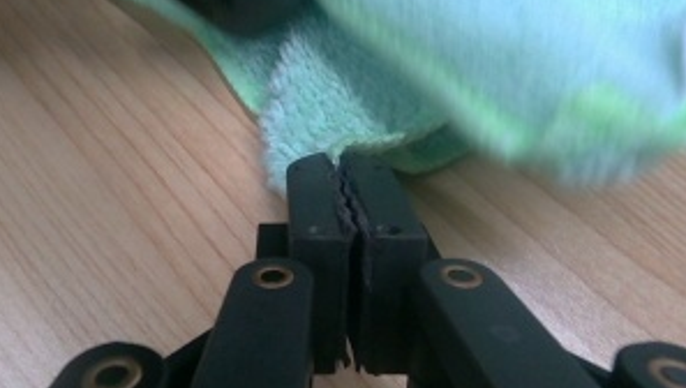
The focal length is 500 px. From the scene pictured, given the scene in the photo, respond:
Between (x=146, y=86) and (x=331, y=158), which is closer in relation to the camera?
(x=331, y=158)

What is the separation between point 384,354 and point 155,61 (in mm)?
104

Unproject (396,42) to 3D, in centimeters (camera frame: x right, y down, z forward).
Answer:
(1.1, -3.1, 10.2)

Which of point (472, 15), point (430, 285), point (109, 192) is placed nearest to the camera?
point (430, 285)

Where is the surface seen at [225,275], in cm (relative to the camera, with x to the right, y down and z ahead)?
(-2.8, 1.9, 11.6)

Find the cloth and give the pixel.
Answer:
[497, 17]

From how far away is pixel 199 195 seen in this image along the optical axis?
0.123 meters

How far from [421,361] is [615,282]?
6.3 centimetres

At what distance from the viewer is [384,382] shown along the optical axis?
10.9 cm

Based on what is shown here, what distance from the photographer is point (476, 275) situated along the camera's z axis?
0.072m

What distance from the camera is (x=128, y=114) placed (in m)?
0.131

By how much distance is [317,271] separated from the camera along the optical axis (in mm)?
74

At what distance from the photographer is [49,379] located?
0.354ft

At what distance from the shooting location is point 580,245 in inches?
4.70

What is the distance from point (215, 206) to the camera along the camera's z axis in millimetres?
122

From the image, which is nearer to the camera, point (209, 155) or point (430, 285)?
point (430, 285)

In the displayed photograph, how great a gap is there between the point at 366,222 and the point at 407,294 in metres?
0.012

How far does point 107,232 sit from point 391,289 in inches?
3.10
